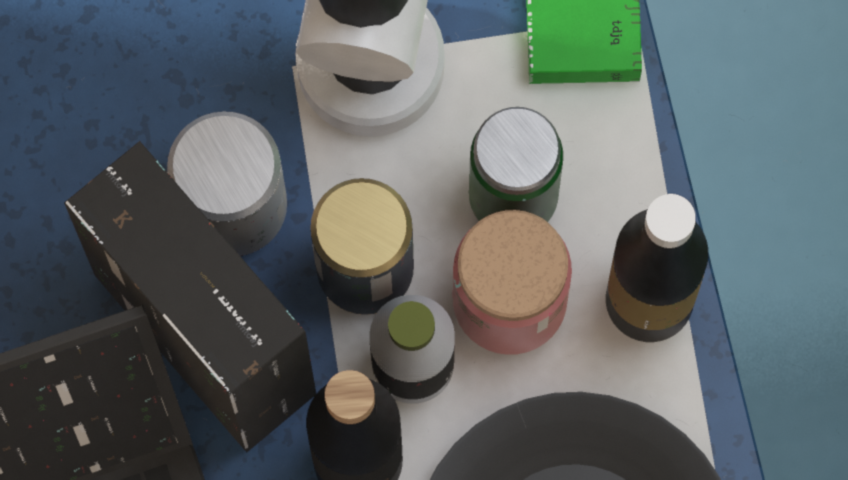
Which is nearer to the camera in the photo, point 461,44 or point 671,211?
point 671,211

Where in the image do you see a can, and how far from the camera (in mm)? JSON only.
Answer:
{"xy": [362, 245], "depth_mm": 2317}

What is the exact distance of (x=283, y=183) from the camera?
2390 mm

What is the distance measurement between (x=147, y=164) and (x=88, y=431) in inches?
7.90

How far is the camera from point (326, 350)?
2426 millimetres

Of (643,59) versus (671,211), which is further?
(643,59)

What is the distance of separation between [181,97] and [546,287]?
1.031 feet

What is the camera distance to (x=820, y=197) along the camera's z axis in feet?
10.460

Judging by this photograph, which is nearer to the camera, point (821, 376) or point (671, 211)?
point (671, 211)

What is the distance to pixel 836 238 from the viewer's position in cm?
317.9

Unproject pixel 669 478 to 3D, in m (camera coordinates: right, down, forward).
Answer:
(0.163, 0.159, 2.393)

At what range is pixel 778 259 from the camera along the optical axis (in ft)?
10.418

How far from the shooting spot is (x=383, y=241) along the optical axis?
2.318 metres

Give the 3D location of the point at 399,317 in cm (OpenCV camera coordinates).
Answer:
(-1.6, 5.0, 230.2)

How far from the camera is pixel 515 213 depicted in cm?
233.2

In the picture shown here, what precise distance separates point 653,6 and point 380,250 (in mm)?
968

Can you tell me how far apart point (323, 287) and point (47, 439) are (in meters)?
0.219

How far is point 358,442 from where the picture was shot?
7.348ft
